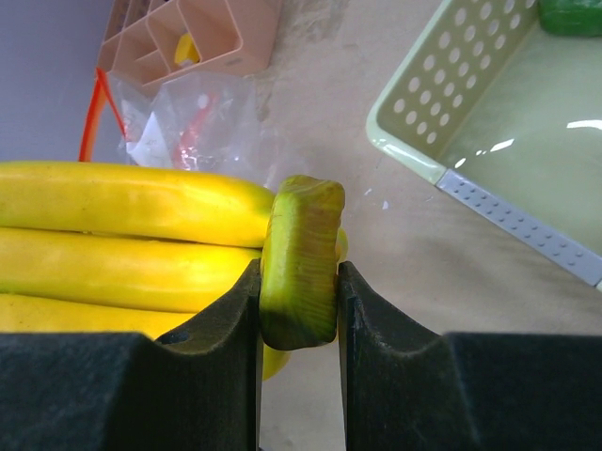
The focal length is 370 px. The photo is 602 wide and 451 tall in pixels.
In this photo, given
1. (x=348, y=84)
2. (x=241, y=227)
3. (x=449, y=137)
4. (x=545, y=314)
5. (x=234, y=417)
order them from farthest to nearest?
(x=348, y=84) > (x=449, y=137) > (x=545, y=314) > (x=241, y=227) > (x=234, y=417)

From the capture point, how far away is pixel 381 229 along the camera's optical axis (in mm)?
296

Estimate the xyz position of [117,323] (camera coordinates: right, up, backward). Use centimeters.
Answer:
(-8.5, -4.2, -16.4)

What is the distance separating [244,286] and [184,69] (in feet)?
1.50

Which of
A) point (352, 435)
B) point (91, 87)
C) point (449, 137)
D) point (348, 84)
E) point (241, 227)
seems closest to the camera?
point (352, 435)

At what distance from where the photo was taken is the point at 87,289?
163mm

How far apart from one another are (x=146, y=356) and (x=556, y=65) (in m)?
0.29

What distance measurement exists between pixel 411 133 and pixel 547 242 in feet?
0.39

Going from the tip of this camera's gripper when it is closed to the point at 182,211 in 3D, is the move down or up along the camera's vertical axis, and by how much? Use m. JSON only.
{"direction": "up", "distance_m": 0.024}

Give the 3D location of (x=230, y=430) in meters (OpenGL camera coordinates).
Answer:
(-0.015, -0.039, -0.072)

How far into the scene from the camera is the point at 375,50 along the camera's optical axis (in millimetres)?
337

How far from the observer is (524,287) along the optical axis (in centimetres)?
22.4

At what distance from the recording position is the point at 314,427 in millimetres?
297

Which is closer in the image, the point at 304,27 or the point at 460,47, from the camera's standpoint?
the point at 460,47

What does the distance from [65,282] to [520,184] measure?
0.855 feet

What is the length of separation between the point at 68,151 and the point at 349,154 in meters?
0.48

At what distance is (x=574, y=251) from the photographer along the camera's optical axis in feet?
0.47

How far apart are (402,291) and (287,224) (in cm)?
17.8

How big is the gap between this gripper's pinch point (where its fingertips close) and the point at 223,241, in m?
0.04

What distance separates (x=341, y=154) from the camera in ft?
1.11

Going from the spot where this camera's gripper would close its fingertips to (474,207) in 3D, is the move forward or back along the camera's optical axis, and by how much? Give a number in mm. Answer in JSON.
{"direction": "forward", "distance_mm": 20}

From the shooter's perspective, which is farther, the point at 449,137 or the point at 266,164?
the point at 266,164

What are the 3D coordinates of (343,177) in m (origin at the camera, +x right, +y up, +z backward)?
(0.033, 0.048, -0.331)

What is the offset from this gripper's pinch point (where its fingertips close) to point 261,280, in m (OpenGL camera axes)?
(-0.013, 0.000, 0.031)

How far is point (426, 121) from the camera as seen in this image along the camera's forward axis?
243mm

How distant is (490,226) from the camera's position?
0.798 ft

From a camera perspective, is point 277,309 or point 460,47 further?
point 460,47
